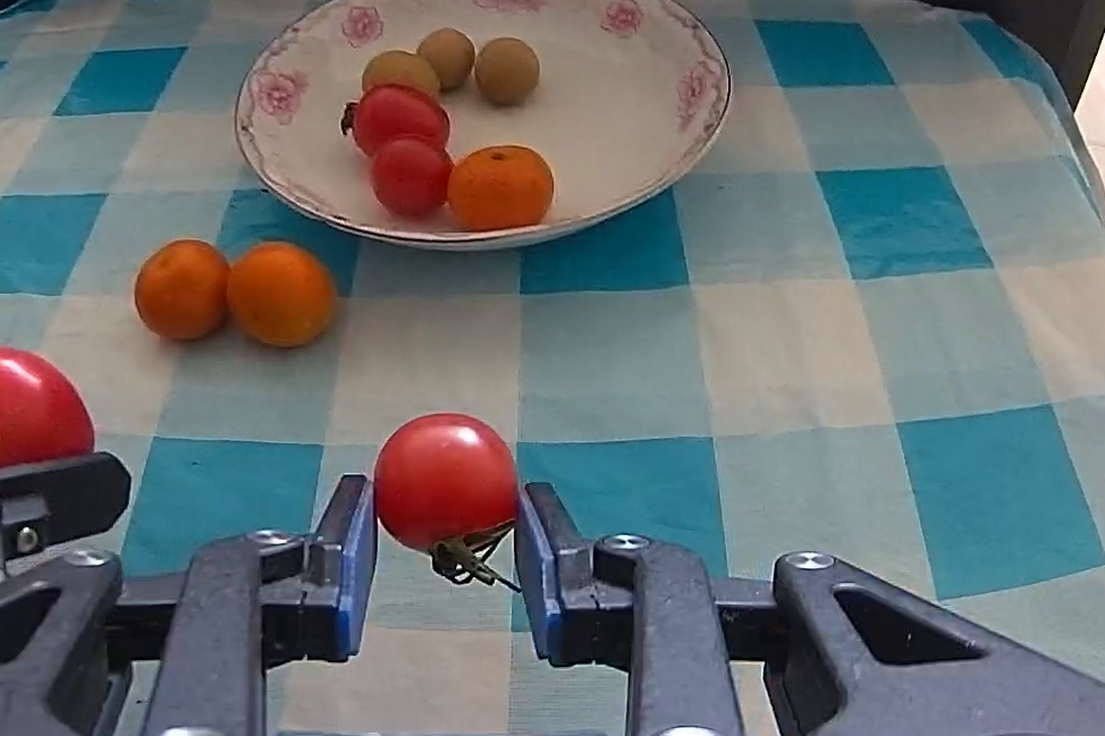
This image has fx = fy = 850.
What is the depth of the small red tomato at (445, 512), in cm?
14.5
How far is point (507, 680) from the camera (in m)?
0.189
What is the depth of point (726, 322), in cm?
25.1
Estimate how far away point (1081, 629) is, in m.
0.161
